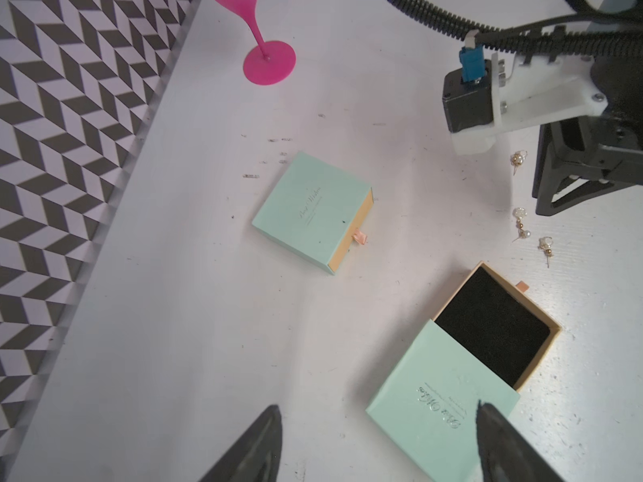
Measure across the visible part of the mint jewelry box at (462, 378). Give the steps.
Actual span ≈ 16.5 cm
Endpoints: (408, 455), (523, 293)
Span in pixels = sqrt((523 - 408)^2 + (455 - 293)^2) = 199 px
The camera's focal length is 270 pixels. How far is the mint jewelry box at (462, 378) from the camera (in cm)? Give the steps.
Distance = focal length * actual span / span in pixels = 270 * 16.5 / 199 = 22.4 cm
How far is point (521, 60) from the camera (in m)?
0.159
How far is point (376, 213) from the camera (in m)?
0.304
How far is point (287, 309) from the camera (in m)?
0.283
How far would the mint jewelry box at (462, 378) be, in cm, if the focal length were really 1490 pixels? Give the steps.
Distance = focal length * actual span / span in pixels = 1490 * 16.5 / 199 = 123.5 cm
